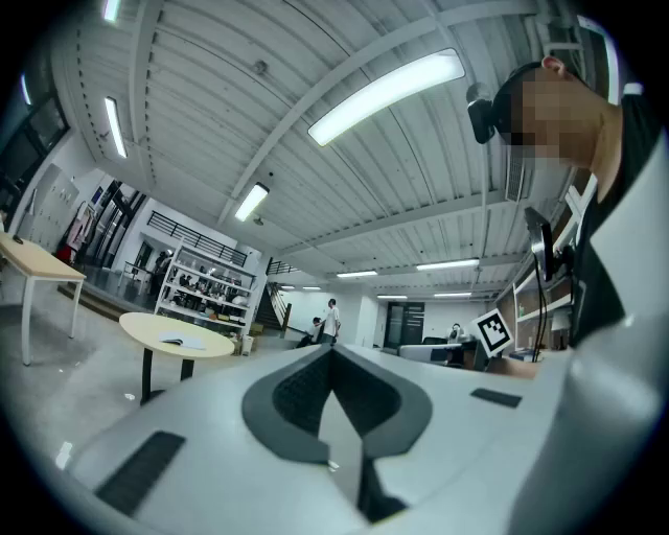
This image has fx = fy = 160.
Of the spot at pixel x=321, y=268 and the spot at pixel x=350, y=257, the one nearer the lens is the spot at pixel x=350, y=257.
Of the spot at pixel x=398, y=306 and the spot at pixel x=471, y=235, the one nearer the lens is the spot at pixel x=471, y=235.
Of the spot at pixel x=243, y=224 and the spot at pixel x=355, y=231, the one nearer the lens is the spot at pixel x=355, y=231.
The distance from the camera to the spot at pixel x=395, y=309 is 20.3 feet.
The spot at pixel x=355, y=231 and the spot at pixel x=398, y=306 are 15.3 feet apart.
